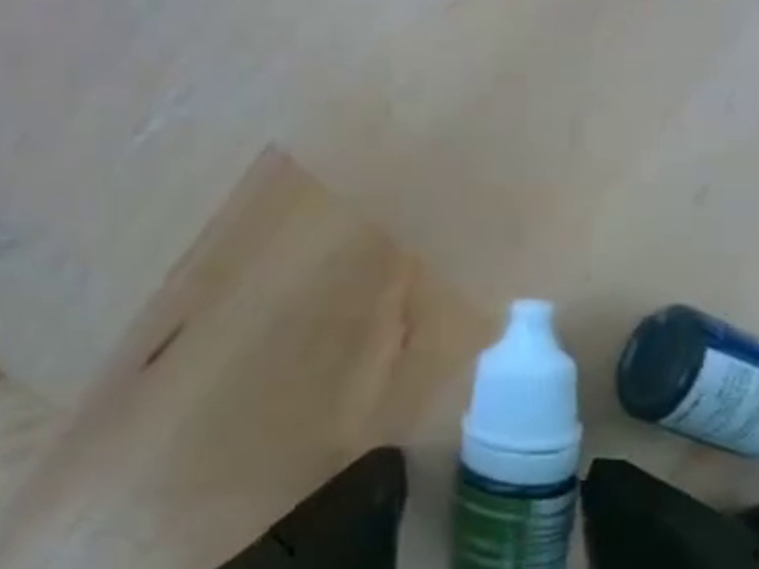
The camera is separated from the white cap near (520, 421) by 9 cm.
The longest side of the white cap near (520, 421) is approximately 3 cm.
